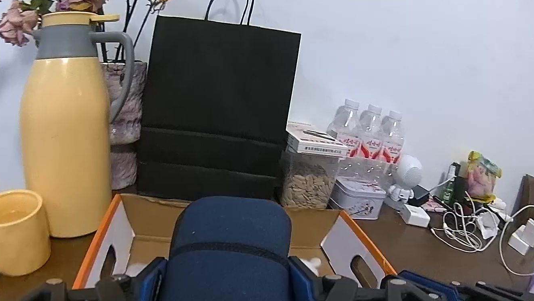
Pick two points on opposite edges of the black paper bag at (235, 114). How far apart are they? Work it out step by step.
Real size ~ 25.4 cm
Edges: (142, 103), (286, 121)
Size in pixels = sqrt((286 - 142)**2 + (121 - 103)**2) = 145 px
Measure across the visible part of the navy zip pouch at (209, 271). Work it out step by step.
Real size ~ 5.5 cm
Edges: (165, 271), (288, 271)
Size in pixels = 288 - 165 = 123 px
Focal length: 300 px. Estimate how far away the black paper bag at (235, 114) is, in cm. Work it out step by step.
Depth = focal length * real size / size in pixels = 300 * 25.4 / 145 = 52.6 cm
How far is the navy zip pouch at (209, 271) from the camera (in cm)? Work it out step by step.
Depth = focal length * real size / size in pixels = 300 * 5.5 / 123 = 13.4 cm
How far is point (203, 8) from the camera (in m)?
0.517
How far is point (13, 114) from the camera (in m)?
0.570
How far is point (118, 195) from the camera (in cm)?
38.3
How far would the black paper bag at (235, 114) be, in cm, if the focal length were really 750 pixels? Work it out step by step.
Depth = focal length * real size / size in pixels = 750 * 25.4 / 145 = 131.4 cm
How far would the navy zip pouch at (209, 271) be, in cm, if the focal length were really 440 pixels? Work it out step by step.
Depth = focal length * real size / size in pixels = 440 * 5.5 / 123 = 19.7 cm
